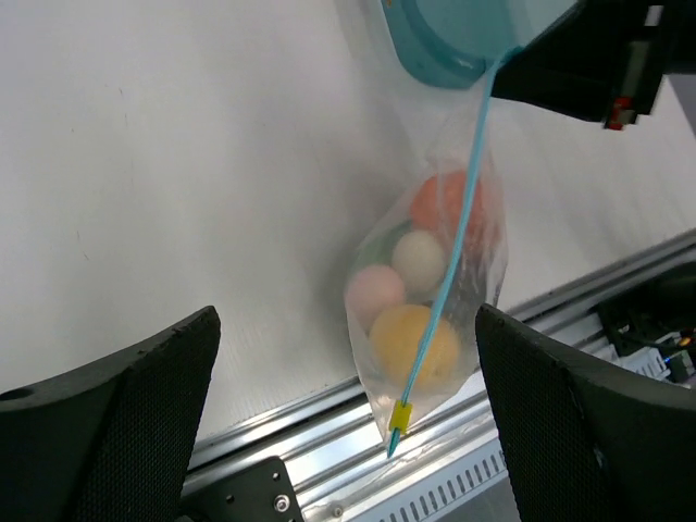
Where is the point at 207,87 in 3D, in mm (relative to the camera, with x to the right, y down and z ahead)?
(-142, -173, 414)

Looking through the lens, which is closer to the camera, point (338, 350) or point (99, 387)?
point (99, 387)

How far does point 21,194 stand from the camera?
344 mm

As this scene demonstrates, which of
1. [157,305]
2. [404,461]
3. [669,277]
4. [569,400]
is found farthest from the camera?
[669,277]

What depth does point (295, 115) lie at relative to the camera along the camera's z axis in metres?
0.44

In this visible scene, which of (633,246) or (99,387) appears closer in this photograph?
(99,387)

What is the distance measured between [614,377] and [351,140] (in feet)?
1.32

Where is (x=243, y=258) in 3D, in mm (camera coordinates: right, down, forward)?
(-100, -6, 391)

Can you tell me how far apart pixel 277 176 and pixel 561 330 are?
0.36m

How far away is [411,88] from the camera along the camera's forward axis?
19.45 inches

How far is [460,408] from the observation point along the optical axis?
42.9 cm

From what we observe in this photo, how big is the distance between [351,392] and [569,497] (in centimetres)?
32.2

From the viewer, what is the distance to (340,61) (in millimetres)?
470

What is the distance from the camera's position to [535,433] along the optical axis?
10.4 centimetres

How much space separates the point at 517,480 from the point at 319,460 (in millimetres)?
295

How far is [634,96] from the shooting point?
0.23 metres

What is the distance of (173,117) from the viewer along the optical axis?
397 millimetres
